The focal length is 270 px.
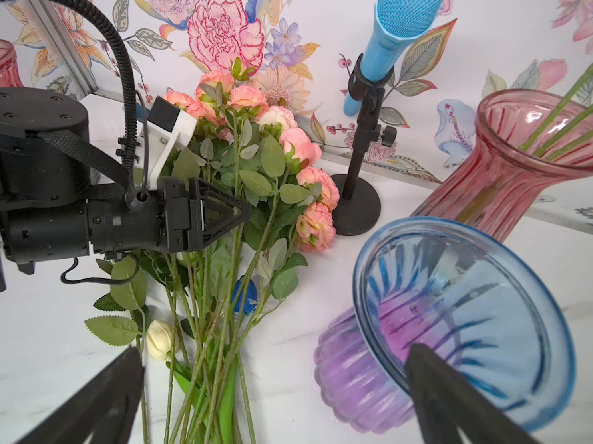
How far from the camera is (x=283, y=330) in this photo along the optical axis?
0.34 meters

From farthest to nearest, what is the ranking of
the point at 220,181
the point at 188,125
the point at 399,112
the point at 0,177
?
1. the point at 399,112
2. the point at 220,181
3. the point at 188,125
4. the point at 0,177

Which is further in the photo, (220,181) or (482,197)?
(220,181)

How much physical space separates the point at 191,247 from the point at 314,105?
0.35 meters

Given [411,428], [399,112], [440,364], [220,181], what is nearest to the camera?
[440,364]

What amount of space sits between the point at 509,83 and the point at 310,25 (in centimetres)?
27.5

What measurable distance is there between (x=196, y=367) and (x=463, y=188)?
326 mm

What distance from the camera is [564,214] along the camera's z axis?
1.566ft

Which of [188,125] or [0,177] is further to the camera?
[188,125]

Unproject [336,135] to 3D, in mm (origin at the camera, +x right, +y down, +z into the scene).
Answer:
(74, -156, 516)

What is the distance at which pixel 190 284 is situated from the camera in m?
0.33

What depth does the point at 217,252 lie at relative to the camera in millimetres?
348

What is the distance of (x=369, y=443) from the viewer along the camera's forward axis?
291mm

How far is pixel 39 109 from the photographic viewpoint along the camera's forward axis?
5.92 inches

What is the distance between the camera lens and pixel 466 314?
0.18m

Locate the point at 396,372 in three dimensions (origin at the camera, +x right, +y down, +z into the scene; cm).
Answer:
(4.5, 6.4, 13.0)

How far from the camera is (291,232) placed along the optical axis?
372 mm

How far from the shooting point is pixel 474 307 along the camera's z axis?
17.3cm

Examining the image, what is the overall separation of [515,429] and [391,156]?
0.48 metres

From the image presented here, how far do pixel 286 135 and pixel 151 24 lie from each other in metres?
0.35

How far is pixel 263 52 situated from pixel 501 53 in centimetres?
33.1

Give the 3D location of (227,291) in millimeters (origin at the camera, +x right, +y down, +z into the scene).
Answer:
(-91, 84, 342)

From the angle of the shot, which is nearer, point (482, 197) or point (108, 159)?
point (108, 159)
